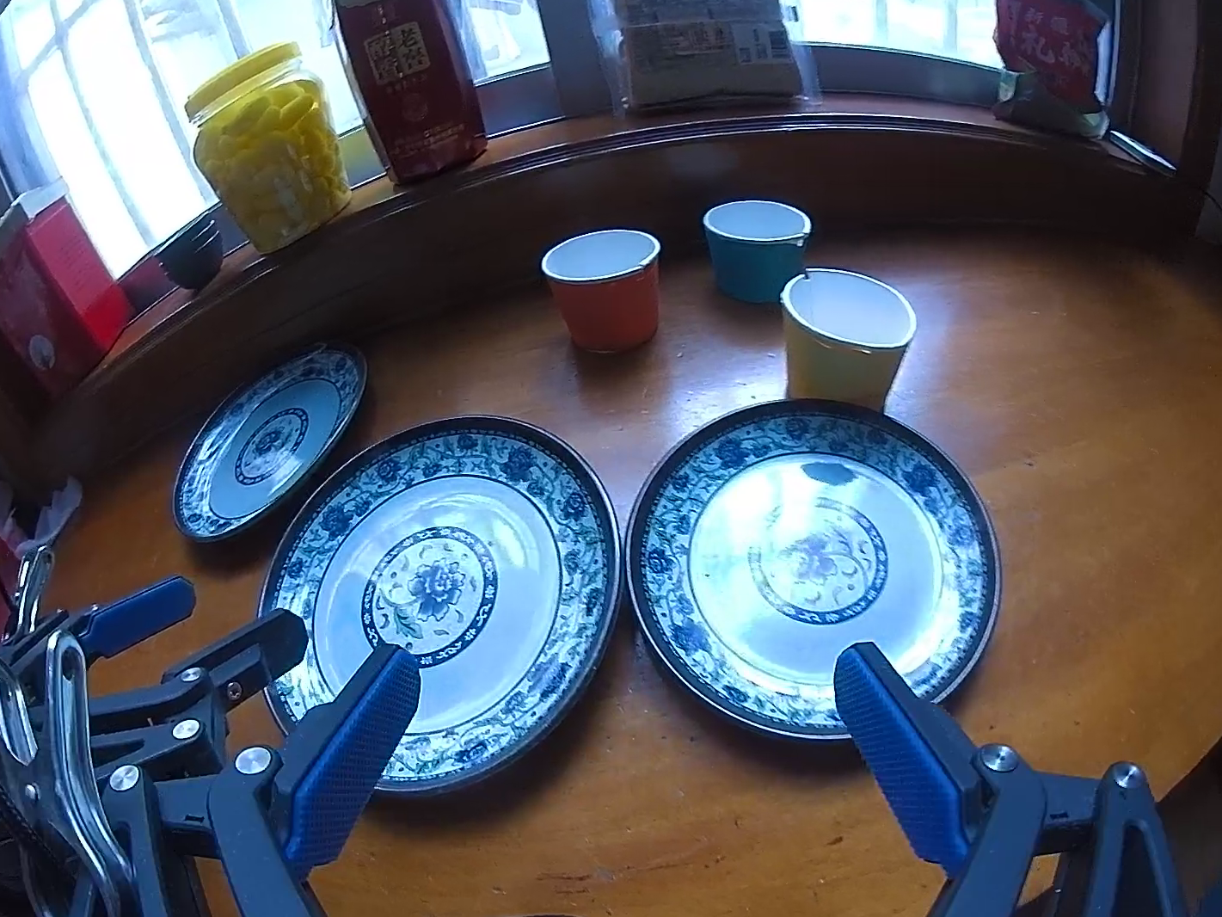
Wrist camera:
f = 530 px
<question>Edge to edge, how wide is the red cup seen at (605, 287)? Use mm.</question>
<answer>Roughly 58 mm.</answer>
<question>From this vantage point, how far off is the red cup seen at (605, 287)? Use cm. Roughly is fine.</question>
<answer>Roughly 26 cm.</answer>
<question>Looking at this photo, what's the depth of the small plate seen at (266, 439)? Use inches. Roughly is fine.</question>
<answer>Roughly 11 in.</answer>
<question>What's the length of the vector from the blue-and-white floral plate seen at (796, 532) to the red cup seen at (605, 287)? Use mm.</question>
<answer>Roughly 156 mm.</answer>
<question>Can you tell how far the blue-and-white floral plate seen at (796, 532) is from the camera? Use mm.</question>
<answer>Roughly 198 mm.</answer>
